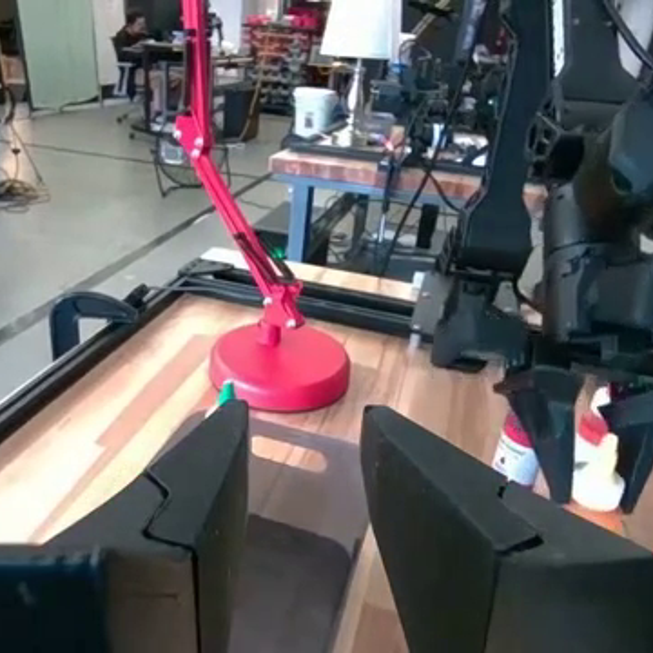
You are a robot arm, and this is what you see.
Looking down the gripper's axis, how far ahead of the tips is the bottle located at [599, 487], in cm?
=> 20.4
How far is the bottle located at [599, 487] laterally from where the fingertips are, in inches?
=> right 7.6
